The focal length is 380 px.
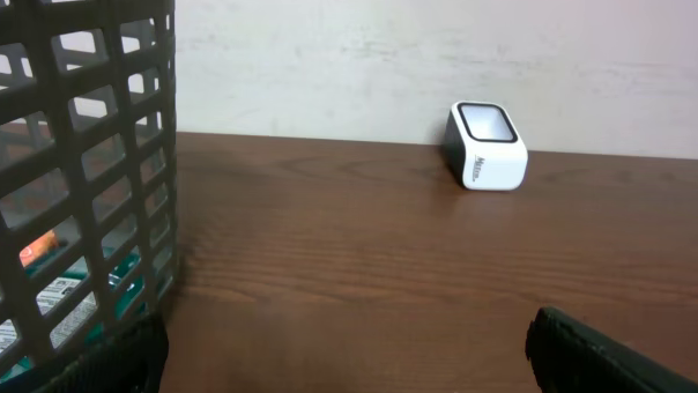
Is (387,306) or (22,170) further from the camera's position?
(387,306)

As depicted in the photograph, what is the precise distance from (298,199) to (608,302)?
334 millimetres

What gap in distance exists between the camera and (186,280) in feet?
1.058

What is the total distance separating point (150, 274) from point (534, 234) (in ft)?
1.289

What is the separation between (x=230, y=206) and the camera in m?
0.425

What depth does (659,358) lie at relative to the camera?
0.303 metres

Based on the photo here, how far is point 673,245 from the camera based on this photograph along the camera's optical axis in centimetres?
43.6

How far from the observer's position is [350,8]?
1.721 ft

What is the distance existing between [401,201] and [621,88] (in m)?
0.428

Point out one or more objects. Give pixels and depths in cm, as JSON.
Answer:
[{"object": "pale wall", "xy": [436, 45], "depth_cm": 55.1}]

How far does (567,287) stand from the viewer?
364mm

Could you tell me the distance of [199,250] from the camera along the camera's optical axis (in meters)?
0.357

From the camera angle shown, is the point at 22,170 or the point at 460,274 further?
the point at 460,274

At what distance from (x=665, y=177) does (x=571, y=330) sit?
2.271 ft

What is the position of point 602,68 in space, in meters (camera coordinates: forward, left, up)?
(0.578, -0.392, 0.197)

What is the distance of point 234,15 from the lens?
0.526 m

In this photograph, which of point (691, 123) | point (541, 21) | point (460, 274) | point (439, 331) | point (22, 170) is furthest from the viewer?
point (691, 123)

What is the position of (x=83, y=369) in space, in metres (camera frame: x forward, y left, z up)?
(0.067, 0.048, -0.031)
